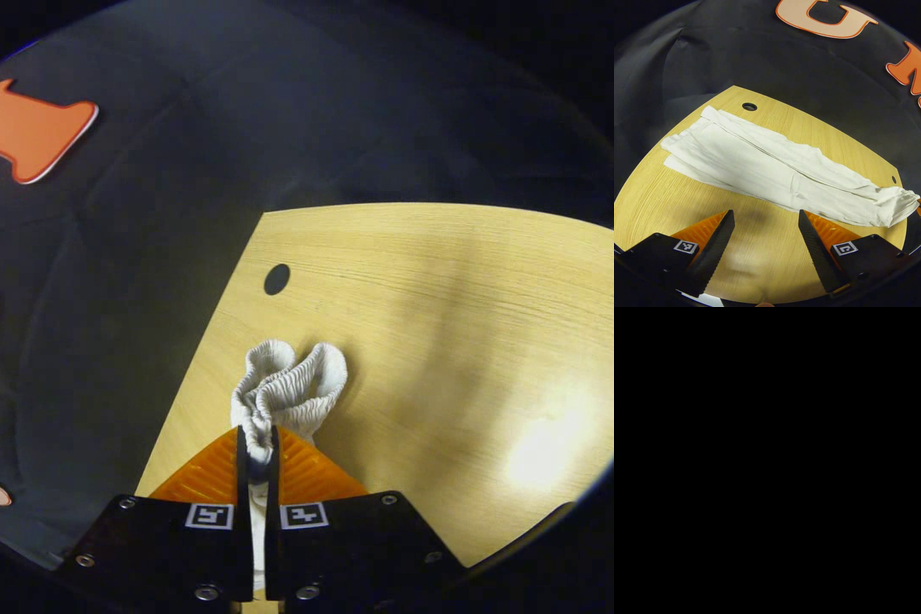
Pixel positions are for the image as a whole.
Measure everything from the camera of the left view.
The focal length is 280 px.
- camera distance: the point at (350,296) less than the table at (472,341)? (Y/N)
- N
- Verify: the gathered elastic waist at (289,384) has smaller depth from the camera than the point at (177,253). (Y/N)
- Y
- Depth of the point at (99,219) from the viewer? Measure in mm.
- ~349mm
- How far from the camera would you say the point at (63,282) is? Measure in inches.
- ~12.9in
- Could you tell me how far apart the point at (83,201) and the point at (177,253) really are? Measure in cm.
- ~22.4cm
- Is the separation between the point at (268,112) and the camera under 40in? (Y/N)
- Y
